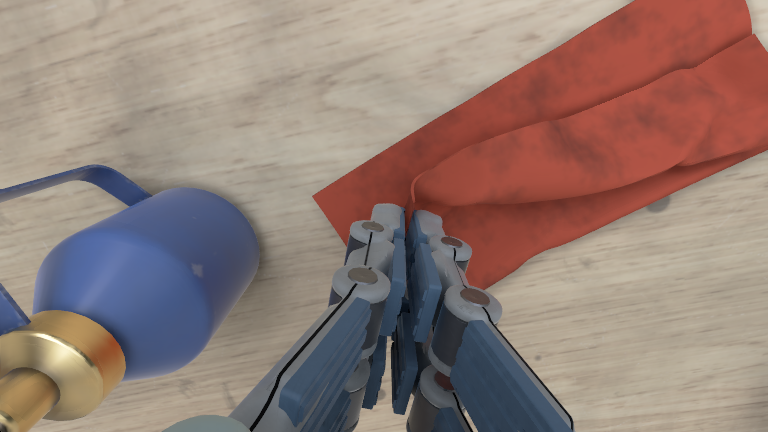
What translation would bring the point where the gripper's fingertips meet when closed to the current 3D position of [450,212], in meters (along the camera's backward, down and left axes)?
(-0.059, -0.026, -0.032)

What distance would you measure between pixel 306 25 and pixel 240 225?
0.11 meters

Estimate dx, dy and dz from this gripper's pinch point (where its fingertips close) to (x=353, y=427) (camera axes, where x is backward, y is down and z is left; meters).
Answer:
(0.042, 0.036, 0.014)

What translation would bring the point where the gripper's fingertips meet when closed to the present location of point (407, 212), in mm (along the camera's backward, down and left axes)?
(-1, -26, -4)

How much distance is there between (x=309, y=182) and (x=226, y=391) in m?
0.18

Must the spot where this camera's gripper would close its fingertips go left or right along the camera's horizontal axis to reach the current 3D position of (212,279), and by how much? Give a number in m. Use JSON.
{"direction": "left", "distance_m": 0.085}

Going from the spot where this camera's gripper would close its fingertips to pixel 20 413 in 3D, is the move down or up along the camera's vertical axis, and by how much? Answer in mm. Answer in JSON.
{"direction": "down", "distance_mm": 35}

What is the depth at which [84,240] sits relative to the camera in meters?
0.15

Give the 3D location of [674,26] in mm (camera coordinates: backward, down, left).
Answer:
(-182, -94, -144)

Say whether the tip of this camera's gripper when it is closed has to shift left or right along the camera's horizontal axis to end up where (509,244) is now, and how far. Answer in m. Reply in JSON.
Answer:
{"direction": "right", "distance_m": 0.067}

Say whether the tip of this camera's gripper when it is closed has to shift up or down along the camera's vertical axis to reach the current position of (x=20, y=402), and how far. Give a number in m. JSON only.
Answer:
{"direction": "down", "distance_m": 0.032}

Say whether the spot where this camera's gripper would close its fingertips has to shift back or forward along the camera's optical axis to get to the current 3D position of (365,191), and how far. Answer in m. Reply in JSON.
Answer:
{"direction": "forward", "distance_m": 0.068}

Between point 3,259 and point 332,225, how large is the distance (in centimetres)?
21.6

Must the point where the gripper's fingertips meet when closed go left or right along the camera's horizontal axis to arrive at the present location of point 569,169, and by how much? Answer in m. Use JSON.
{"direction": "right", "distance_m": 0.080}

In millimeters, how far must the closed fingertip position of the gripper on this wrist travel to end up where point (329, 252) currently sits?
93

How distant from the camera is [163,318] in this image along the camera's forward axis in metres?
0.15

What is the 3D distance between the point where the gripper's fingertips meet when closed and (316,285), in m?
0.11

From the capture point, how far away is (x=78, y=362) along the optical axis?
4.85 inches

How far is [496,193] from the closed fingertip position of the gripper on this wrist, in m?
0.06

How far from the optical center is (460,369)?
89 millimetres
